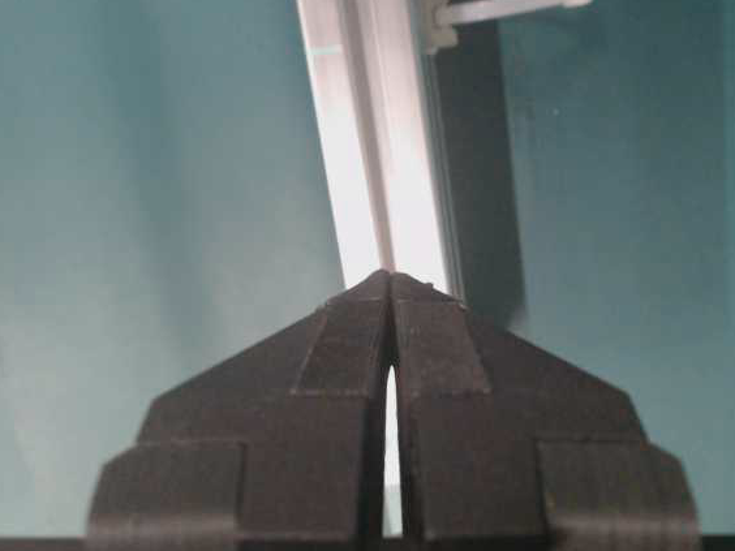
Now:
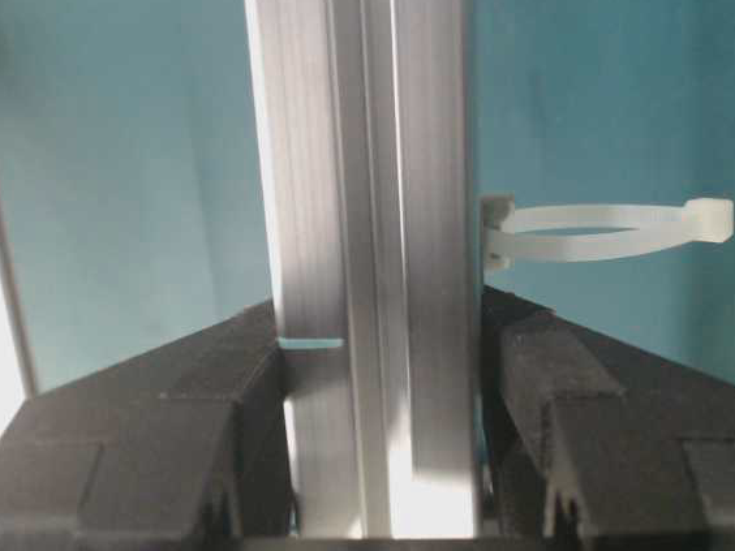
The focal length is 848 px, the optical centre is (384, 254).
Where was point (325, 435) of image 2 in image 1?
out of view
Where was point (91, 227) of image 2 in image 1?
out of view
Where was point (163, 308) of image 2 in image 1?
out of view
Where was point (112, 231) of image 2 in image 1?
out of view
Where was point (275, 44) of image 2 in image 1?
moved
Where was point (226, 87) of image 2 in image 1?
out of view
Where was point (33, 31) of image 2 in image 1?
out of view
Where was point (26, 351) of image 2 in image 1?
out of view
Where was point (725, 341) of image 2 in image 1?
out of view
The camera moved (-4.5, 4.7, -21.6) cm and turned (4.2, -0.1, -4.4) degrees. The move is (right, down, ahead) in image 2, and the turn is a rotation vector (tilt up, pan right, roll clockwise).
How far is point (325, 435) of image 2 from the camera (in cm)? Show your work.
In image 1: out of view, so can't triangulate
Depth ≈ 11.9 cm
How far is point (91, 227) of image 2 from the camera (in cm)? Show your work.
In image 1: out of view, so can't triangulate
Depth ≈ 51.8 cm
